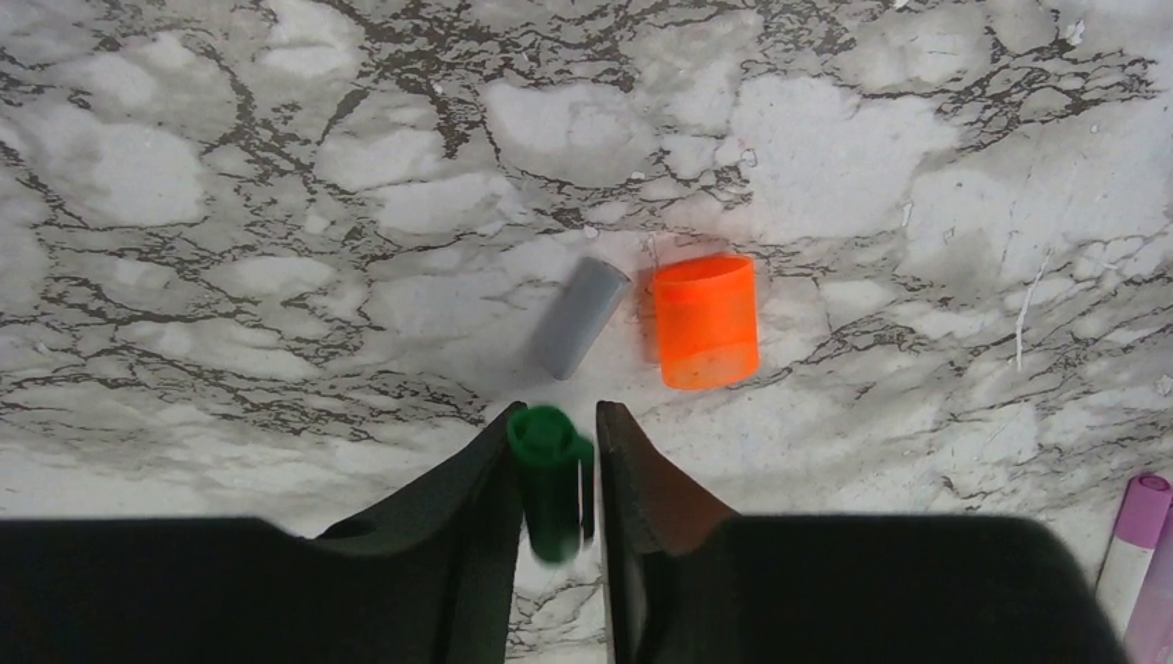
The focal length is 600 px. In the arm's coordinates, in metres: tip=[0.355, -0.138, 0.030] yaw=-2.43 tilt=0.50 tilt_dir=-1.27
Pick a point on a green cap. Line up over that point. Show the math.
Green cap: at (551, 457)
Spot straight below the gripper: (562, 414)
Offset right in the image ~ -0.007 m
Offset up in the image ~ 0.004 m
Image right, in the arm's axes = (cos(yaw), sin(yaw)) = (cos(-2.43), sin(-2.43)) = (-0.757, -0.653)
Image up, in the arm's axes = (-sin(yaw), cos(yaw)) = (0.653, -0.757)
Move = offset right * image right + offset up * image up = -0.007 * (-0.757, -0.653) + 0.004 * (0.653, -0.757) = (0.008, 0.002) m
New position = tip + move = (0.355, -0.138) + (0.008, 0.002) = (0.363, -0.136) m
Distance to move = sqrt(0.008**2 + 0.002**2) = 0.008 m
Lined up before moving (within 0.02 m)? 0.008 < 0.02, so yes
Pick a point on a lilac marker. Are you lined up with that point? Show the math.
Lilac marker: at (1143, 519)
Spot straight below the gripper: (562, 414)
Offset right in the image ~ 0.239 m
Offset up in the image ~ -0.086 m
Image right, in the arm's axes = (cos(yaw), sin(yaw)) = (cos(-2.43), sin(-2.43)) = (-0.757, -0.653)
Image up, in the arm's axes = (-sin(yaw), cos(yaw)) = (0.653, -0.757)
Move = offset right * image right + offset up * image up = 0.239 * (-0.757, -0.653) + (-0.086) * (0.653, -0.757) = (-0.237, -0.091) m
New position = tip + move = (0.355, -0.138) + (-0.237, -0.091) = (0.118, -0.229) m
Distance to move = sqrt((-0.237)**2 + (-0.091)**2) = 0.254 m
Lined up (within 0.02 m)? 0.254 >= 0.02, so no
